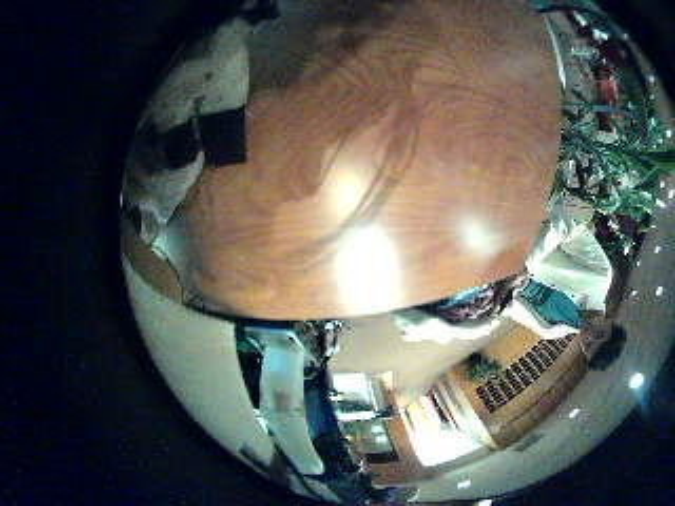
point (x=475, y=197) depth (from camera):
167 mm
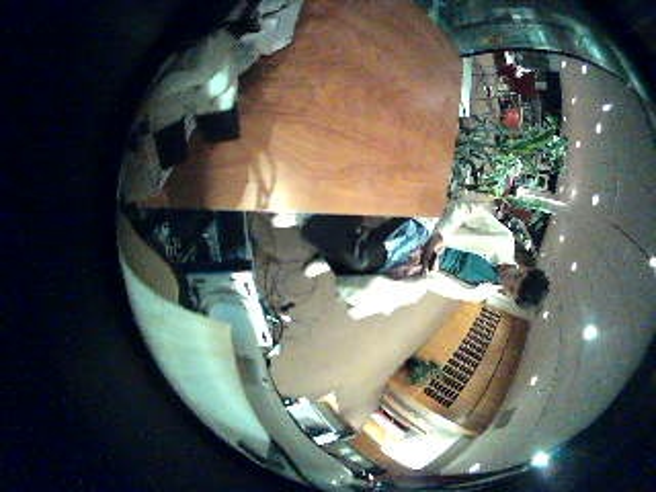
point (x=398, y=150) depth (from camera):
288 mm
